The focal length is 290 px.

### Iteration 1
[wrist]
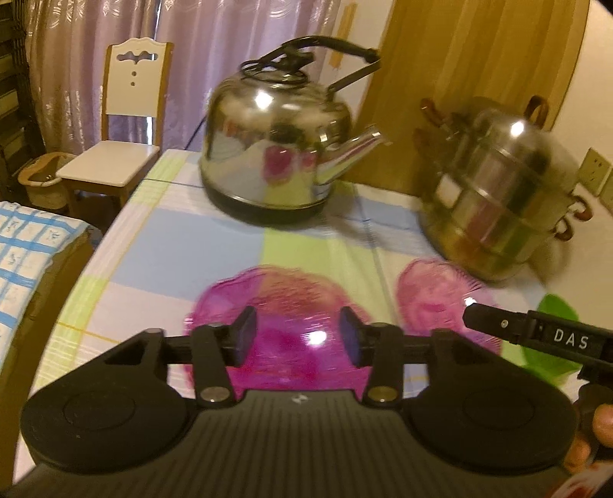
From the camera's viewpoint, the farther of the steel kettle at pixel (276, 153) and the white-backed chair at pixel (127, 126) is the white-backed chair.
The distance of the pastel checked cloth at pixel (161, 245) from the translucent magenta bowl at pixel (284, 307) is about 182 millimetres.

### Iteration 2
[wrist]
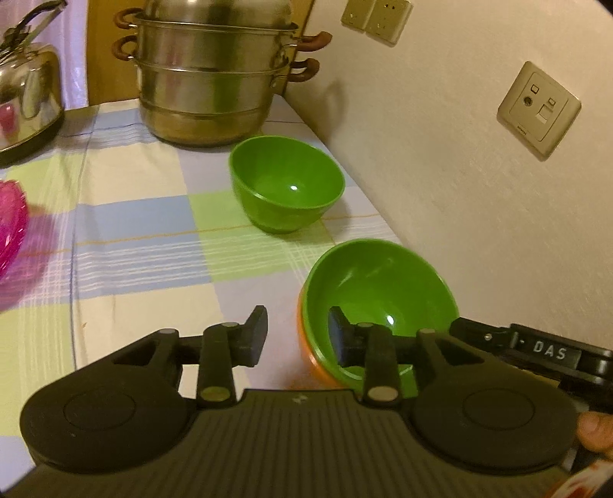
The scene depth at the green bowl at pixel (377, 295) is 278 millimetres.

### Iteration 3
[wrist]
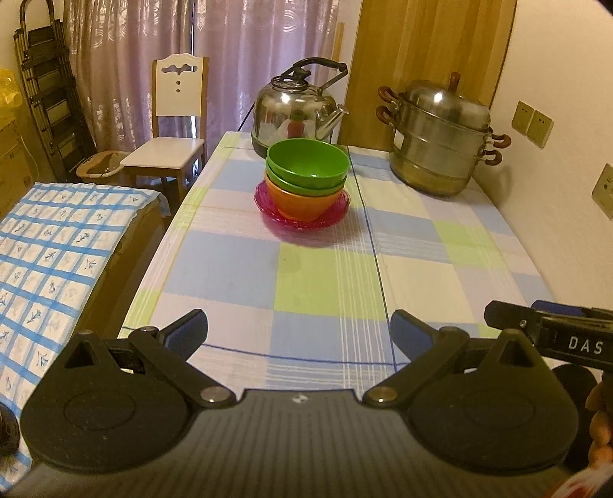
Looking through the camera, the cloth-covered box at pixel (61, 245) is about 765 millimetres away.
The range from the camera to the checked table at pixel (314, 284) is 451 millimetres.
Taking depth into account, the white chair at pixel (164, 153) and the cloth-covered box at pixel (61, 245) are 856 millimetres apart.
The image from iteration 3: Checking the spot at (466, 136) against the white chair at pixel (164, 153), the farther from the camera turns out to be the white chair at pixel (164, 153).
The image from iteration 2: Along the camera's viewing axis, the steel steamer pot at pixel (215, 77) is 352 millimetres out.
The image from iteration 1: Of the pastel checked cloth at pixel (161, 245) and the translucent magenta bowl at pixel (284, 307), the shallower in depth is the translucent magenta bowl.
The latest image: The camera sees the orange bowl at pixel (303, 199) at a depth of 477 millimetres.
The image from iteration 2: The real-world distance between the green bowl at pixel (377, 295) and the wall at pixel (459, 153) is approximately 223 millimetres.
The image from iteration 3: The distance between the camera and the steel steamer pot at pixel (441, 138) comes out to 606 millimetres.
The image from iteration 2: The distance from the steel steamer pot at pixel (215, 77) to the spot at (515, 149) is 410 millimetres.
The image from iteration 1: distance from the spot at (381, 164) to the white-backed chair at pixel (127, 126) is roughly 1350 millimetres
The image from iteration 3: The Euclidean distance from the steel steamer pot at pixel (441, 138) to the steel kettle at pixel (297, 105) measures 362 millimetres.
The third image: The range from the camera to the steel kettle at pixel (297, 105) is 642 millimetres.
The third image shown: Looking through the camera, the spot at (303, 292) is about 437 millimetres away.
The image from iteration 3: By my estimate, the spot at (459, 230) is 610 millimetres from the camera.
